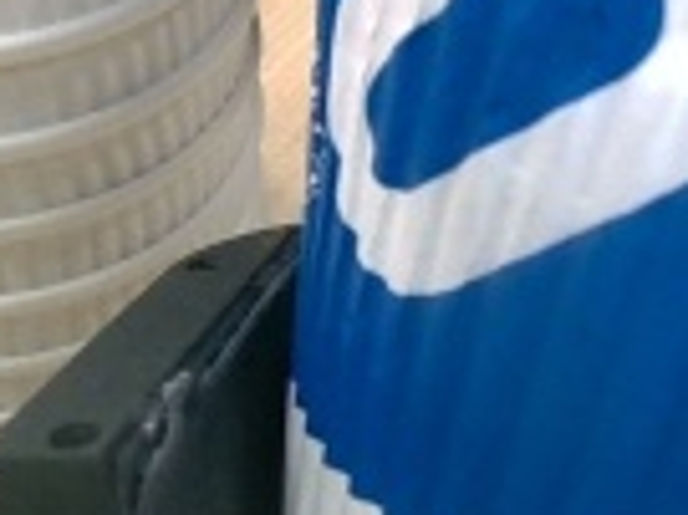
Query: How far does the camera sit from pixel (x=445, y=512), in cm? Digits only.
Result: 6.2
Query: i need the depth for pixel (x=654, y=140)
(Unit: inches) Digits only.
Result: 1.9
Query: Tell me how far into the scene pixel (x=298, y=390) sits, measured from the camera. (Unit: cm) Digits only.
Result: 7.6
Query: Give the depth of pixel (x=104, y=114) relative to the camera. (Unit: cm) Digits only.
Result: 14.5
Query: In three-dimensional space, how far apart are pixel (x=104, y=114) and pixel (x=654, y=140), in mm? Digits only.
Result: 106
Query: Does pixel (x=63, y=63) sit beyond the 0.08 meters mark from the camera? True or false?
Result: True.
